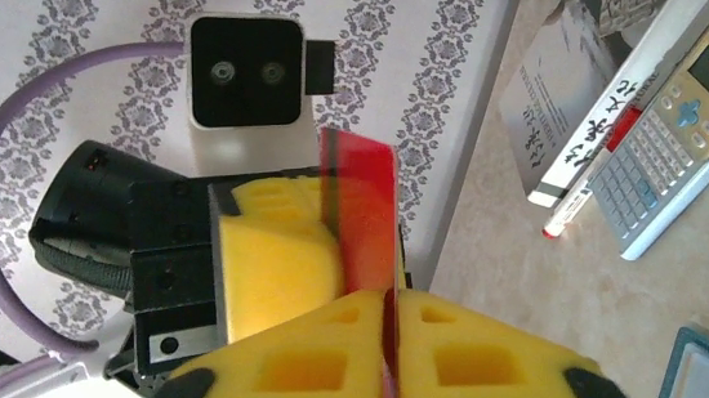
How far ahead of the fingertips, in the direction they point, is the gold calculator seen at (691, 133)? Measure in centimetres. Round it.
Approx. 22 centimetres.
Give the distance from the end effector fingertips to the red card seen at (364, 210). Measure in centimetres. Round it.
Approx. 2 centimetres.
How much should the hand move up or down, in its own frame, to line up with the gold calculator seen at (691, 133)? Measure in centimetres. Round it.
Down 8 centimetres.
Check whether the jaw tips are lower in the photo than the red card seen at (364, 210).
Yes.
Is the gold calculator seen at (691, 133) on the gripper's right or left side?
Right.
